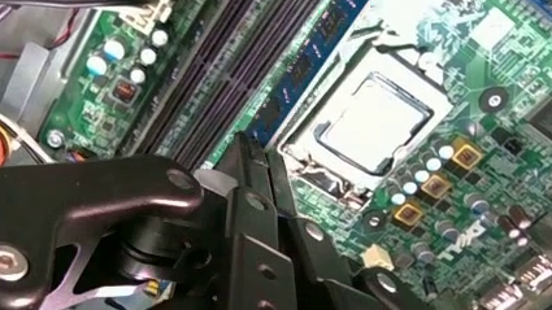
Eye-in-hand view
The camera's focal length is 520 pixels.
| sensor-to-CPU socket distance | 0.214 meters. |
| the CPU socket size along longest axis | 0.065 meters. |
